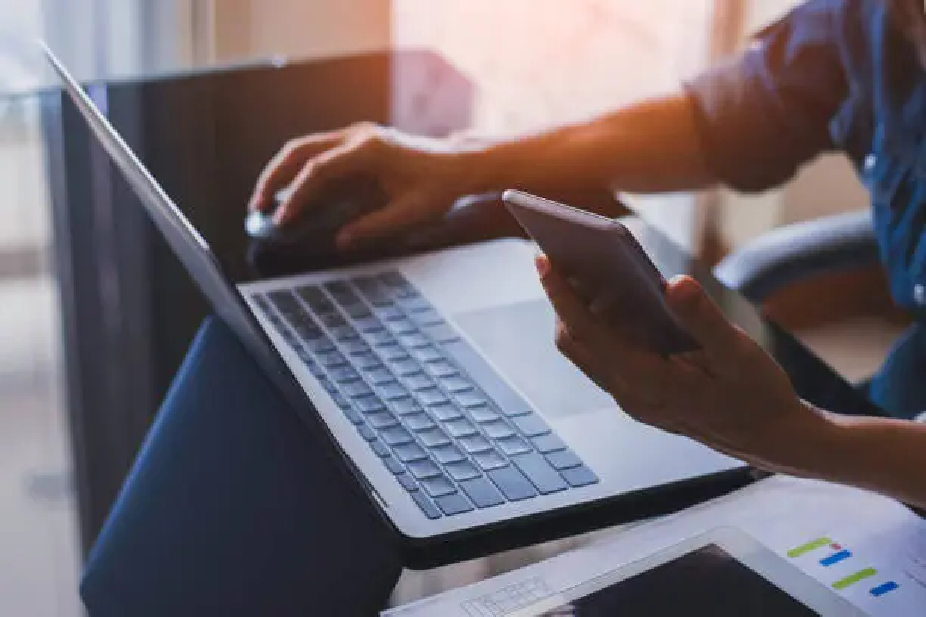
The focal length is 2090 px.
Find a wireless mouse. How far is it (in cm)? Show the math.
Position in the image: (316, 215)
Edge pixels: (248, 236), (385, 195)
Apparent size = sqrt((385 - 248)^2 + (236 - 195)^2) = 143 px
Actual size ≈ 10.3 cm
Distance = focal length * actual size / apparent size = 2090 * 10.3 / 143 = 150.5 cm
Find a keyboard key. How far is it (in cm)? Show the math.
Position in the image: (486, 378)
Edge pixels: (447, 344), (522, 413)
Apparent size = sqrt((522 - 447)^2 + (413 - 344)^2) = 102 px
Actual size ≈ 6.6 cm
Distance = focal length * actual size / apparent size = 2090 * 6.6 / 102 = 135.2 cm
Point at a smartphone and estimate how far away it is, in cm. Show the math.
Position in the image: (604, 269)
Edge pixels: (506, 191), (693, 350)
Apparent size = sqrt((693 - 506)^2 + (350 - 191)^2) = 245 px
Actual size ≈ 13.5 cm
Distance = focal length * actual size / apparent size = 2090 * 13.5 / 245 = 115.2 cm
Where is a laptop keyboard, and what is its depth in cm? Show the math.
Position in the image: (424, 395)
Edge pixels: (294, 289), (557, 492)
Apparent size = sqrt((557 - 294)^2 + (492 - 289)^2) = 332 px
Actual size ≈ 20.9 cm
Distance = focal length * actual size / apparent size = 2090 * 20.9 / 332 = 131.6 cm
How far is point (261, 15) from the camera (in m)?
2.099
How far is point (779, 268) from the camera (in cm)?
155.8
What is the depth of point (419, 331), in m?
1.391
